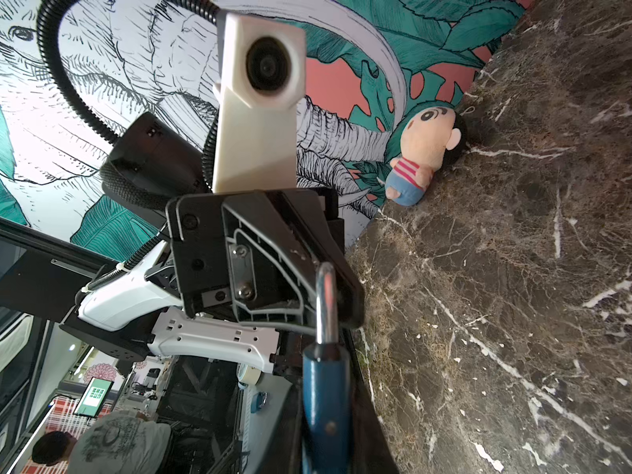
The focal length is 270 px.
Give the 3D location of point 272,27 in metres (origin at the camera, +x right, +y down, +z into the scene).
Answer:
(-0.018, -0.082, 0.115)

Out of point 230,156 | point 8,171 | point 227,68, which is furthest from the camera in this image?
point 8,171

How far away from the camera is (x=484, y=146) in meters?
0.44

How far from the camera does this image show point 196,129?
0.57 meters

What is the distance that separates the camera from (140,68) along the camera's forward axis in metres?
0.51

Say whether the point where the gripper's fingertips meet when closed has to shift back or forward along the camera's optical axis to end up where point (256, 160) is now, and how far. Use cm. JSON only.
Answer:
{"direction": "forward", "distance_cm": 5.8}

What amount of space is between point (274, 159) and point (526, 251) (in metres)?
0.33

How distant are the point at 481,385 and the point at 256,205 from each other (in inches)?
12.64

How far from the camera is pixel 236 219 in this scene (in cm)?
13.1

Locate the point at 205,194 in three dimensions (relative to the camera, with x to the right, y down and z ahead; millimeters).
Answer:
(-54, -19, 133)

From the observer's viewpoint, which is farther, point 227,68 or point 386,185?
point 386,185

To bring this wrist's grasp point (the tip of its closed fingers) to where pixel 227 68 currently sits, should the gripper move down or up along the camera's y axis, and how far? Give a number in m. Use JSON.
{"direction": "up", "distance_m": 0.122}

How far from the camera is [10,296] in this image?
26.08 inches

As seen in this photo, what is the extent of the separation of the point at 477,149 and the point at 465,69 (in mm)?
242

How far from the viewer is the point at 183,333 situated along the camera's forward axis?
16.47 inches

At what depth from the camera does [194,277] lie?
145 mm

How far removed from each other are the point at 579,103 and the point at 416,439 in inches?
17.78

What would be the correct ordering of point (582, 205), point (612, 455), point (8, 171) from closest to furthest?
point (612, 455), point (582, 205), point (8, 171)

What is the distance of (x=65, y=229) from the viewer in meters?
0.65

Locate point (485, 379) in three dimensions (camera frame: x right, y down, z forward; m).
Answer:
(0.192, 0.152, 0.291)

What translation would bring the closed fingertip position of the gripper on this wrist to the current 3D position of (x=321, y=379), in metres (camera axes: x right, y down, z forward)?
(0.000, -0.017, -0.022)

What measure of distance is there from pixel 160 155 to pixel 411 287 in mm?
396

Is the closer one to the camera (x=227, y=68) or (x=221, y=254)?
(x=227, y=68)

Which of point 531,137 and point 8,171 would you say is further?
point 8,171

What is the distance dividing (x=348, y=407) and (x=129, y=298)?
1.065 ft

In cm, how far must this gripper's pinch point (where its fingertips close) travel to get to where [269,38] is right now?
13.7

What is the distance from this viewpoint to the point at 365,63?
1.805ft
